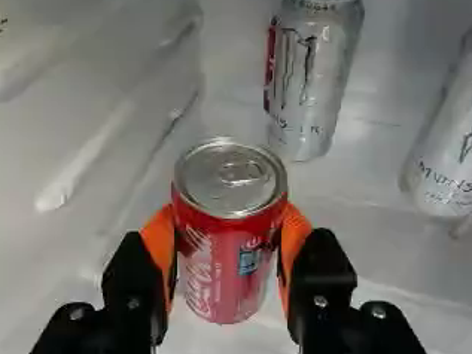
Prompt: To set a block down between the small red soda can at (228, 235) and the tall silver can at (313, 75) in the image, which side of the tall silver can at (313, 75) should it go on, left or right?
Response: Left

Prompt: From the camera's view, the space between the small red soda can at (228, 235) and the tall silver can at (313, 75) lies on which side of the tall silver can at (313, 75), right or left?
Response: Left

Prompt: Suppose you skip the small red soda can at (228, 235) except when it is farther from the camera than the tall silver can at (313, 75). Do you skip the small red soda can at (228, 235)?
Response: Yes

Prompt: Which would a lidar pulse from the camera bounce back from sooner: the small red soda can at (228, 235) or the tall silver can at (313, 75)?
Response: The small red soda can

